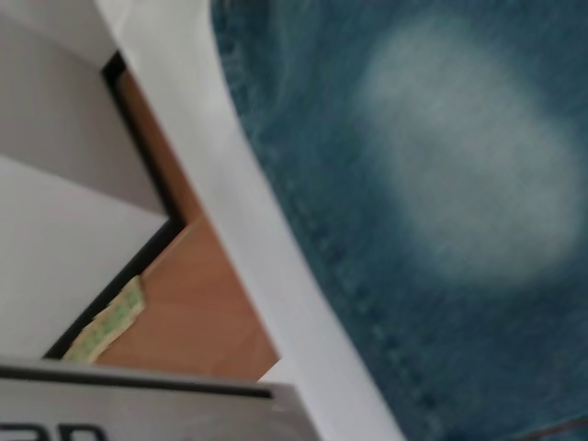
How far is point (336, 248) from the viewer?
0.34m

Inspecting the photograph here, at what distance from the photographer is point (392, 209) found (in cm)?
32.6

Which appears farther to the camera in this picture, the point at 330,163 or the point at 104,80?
the point at 104,80

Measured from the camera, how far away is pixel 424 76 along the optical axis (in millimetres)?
336

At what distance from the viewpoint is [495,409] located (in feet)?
0.86

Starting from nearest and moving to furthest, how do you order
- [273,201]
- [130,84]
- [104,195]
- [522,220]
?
[522,220] < [273,201] < [104,195] < [130,84]

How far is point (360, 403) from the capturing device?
1.000 ft

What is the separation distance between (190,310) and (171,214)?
284 mm

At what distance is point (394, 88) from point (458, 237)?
0.352 ft

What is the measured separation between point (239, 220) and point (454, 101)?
0.553 ft

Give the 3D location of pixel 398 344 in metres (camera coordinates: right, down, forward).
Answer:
(0.053, 0.066, 0.300)

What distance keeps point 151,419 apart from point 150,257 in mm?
1101

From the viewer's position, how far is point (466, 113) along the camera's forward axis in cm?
31.4

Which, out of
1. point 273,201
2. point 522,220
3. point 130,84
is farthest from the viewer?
point 130,84

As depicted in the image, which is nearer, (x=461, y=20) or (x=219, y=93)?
(x=461, y=20)

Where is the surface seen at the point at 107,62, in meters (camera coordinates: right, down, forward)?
(-0.708, -0.585, 2.065)

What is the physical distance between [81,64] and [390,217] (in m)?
1.92

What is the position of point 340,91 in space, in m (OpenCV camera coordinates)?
(0.027, -0.087, 0.372)

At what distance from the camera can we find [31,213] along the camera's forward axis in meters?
1.33

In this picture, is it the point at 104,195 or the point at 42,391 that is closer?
the point at 42,391

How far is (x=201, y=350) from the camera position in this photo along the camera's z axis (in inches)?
55.02

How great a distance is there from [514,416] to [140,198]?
1.37 metres

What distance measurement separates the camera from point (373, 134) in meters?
0.35
